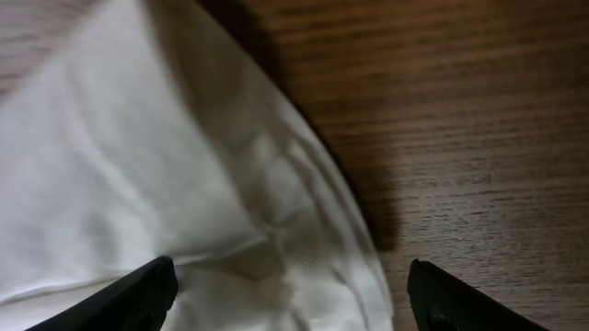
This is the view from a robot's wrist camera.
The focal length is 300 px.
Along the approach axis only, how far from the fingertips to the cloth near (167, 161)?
0.009 metres
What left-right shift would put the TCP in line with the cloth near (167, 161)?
Left 0.037 metres
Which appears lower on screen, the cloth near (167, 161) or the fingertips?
The fingertips
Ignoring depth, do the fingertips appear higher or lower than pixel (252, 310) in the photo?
Higher
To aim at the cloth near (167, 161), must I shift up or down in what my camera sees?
Up
